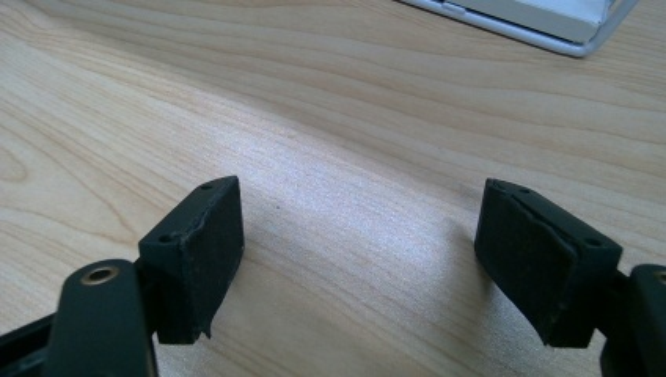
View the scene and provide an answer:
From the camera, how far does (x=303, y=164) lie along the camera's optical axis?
0.387 ft

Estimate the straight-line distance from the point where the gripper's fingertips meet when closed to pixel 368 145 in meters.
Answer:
0.024

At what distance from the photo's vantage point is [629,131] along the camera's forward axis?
12.6 cm

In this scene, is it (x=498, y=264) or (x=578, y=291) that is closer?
(x=578, y=291)

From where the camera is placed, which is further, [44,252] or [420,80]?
[420,80]

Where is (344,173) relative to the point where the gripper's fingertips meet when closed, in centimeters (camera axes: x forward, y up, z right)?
(0.4, 1.2, -0.5)

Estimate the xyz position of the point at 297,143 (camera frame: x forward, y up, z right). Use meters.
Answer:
(0.122, 0.016, -0.012)

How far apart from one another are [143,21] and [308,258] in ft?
0.439

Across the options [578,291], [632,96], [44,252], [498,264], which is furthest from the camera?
[632,96]

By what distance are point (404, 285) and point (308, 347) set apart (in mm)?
32

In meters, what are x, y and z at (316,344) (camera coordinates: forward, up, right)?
(0.091, -0.042, -0.004)

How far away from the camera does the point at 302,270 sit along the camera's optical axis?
0.330 feet

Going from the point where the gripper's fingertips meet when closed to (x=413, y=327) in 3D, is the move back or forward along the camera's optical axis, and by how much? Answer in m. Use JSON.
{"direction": "back", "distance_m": 0.019}

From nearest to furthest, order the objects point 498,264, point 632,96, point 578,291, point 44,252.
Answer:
1. point 578,291
2. point 498,264
3. point 44,252
4. point 632,96

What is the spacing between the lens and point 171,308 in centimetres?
6.4

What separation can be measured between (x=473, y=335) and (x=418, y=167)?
54mm

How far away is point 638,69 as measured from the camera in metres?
0.141

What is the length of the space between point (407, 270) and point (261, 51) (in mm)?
107

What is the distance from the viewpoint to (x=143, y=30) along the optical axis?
0.492ft

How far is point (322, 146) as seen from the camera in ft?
0.398

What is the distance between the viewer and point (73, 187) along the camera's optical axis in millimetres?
113

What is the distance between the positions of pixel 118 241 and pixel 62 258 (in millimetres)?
16

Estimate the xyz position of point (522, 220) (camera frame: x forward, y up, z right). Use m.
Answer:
(0.073, -0.007, 0.041)

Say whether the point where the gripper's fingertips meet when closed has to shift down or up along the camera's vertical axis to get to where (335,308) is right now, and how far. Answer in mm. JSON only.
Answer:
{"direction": "down", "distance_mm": 27}

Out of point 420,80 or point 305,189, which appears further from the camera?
point 420,80

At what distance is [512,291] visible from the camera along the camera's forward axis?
0.077m

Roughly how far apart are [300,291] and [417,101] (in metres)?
0.083
